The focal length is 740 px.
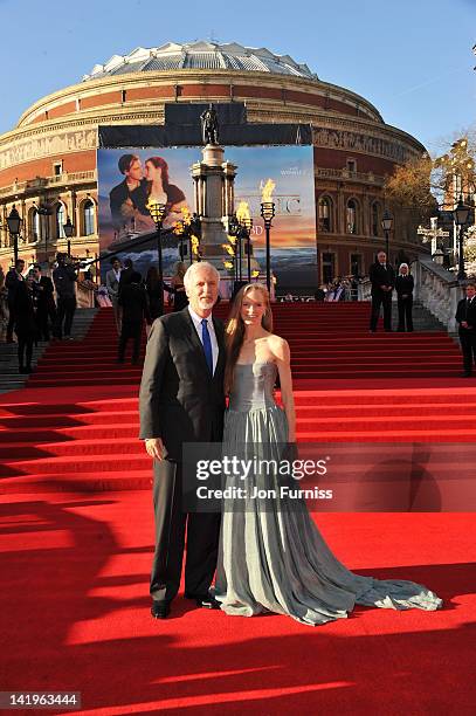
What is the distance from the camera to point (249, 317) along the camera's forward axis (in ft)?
14.3

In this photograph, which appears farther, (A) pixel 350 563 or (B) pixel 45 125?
(B) pixel 45 125

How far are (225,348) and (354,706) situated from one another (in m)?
2.07

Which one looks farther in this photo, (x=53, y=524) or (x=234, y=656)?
(x=53, y=524)

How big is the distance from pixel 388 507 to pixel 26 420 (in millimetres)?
4853

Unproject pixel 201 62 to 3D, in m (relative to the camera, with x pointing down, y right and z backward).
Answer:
(-30.65, -3.76, -76.75)

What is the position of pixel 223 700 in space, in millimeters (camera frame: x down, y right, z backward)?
(1521, -62, -3289)

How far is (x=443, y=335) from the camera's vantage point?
619 inches

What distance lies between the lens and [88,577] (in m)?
5.07

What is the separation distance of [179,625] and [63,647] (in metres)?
0.65

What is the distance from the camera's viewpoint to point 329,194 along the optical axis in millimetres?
67938

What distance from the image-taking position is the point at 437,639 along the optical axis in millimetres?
3889

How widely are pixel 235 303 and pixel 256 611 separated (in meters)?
1.80

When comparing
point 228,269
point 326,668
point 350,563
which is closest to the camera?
point 326,668

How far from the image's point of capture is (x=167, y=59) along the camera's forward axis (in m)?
79.2

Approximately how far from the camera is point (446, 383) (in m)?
11.7

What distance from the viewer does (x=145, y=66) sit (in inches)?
3059

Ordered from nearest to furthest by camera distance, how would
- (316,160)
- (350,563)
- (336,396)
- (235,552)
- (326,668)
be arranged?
(326,668) < (235,552) < (350,563) < (336,396) < (316,160)

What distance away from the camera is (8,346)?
49.3ft

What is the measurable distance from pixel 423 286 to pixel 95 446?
44.2 ft

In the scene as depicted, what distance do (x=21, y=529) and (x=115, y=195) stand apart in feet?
158

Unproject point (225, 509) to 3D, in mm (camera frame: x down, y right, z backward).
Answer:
(888, -75, -4336)

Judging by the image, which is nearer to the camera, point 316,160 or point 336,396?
point 336,396
